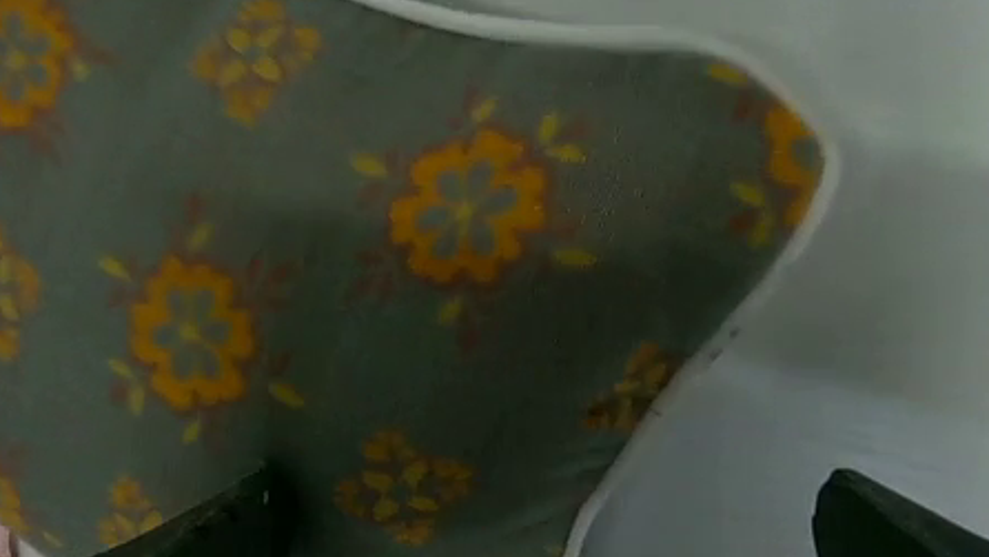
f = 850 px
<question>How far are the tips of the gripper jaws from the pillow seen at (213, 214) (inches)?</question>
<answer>3.0 inches</answer>
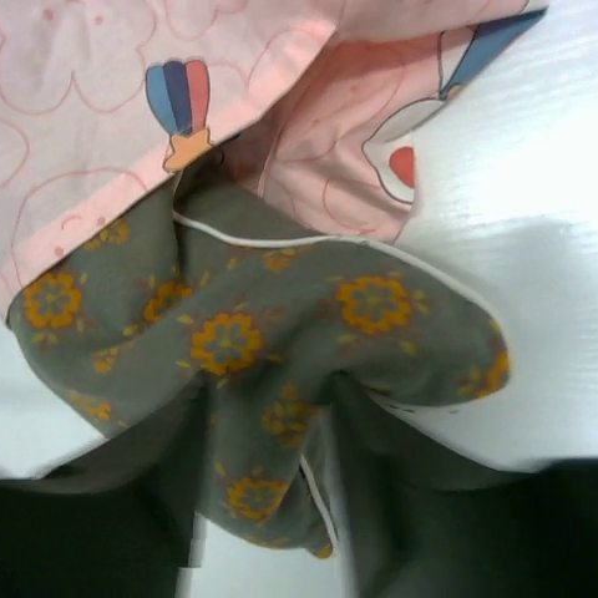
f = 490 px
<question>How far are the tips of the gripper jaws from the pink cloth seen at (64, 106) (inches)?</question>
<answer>5.4 inches</answer>
